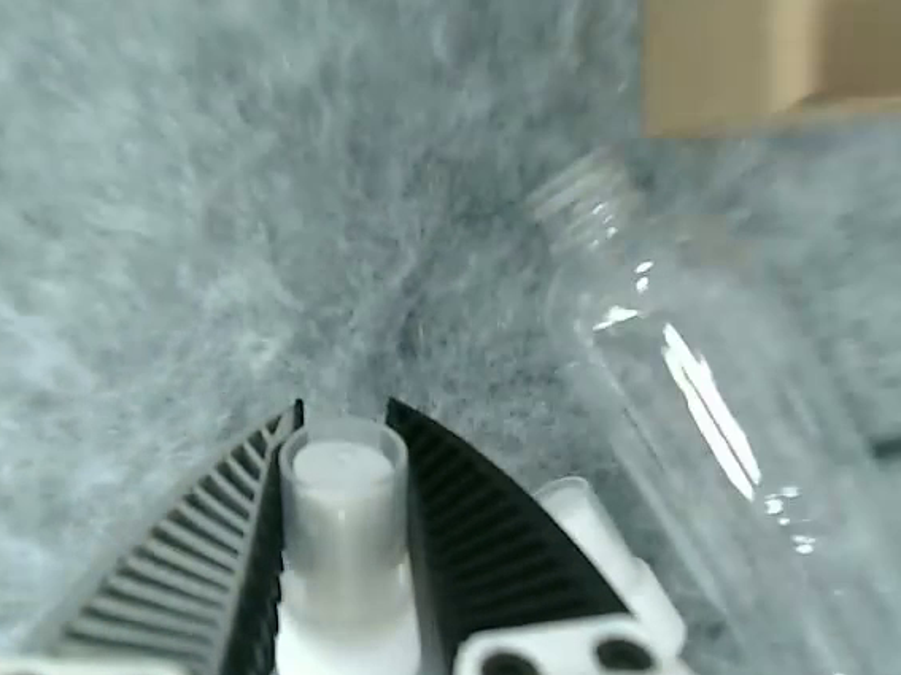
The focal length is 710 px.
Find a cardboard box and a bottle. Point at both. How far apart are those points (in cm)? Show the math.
Cardboard box: at (754, 43), depth ≈ 10.2 cm
Bottle: at (719, 408), depth ≈ 16.4 cm
Offset across the image ≈ 6.2 cm
Depth offset = 16.4 - 10.2 = 6.2 cm
Straight-line distance = sqrt(offset across the image^2 + depth offset^2) = sqrt(6.2^2 + 6.2^2) = 8.8 cm
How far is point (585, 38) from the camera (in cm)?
15.2
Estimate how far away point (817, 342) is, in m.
0.161
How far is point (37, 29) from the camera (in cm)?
15.4
